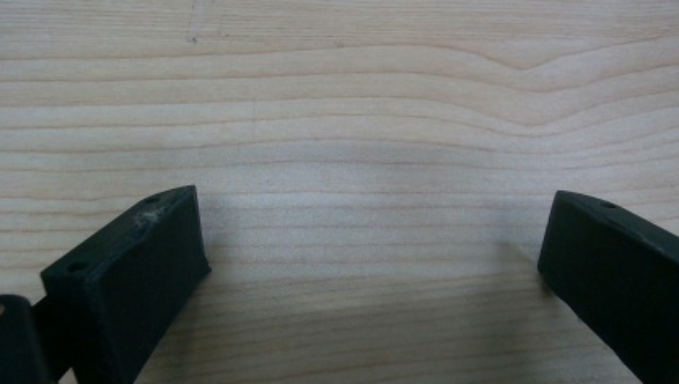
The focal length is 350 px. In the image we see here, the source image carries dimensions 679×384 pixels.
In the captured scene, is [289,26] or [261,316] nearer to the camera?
[261,316]

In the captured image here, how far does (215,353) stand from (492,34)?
144 mm

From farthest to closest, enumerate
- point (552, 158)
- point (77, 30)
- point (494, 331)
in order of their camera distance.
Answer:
1. point (77, 30)
2. point (552, 158)
3. point (494, 331)

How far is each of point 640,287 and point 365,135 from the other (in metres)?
0.079

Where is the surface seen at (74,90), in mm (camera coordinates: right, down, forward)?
(-92, -36, 122)

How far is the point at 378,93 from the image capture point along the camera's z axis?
123 millimetres

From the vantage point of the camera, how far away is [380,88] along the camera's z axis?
0.124 metres

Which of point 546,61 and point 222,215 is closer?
point 222,215

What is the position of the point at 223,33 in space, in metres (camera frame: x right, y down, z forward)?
(-0.044, -0.061, 0.134)

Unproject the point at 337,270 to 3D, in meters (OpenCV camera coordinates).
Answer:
(0.000, 0.022, 0.099)

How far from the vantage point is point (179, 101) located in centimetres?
12.1

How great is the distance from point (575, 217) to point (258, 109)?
9.6 cm

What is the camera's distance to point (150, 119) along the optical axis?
0.385 ft

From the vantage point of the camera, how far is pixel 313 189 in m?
0.108

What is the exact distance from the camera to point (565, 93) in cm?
12.4

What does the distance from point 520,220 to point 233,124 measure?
95 mm

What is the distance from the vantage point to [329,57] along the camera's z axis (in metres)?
0.130

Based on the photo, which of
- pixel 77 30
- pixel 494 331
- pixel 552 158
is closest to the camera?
pixel 494 331

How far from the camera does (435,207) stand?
0.106m

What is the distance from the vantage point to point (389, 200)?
10.7cm

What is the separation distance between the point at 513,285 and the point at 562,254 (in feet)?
0.072

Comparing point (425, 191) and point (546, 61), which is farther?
point (546, 61)

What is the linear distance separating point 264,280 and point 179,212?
3.3 cm
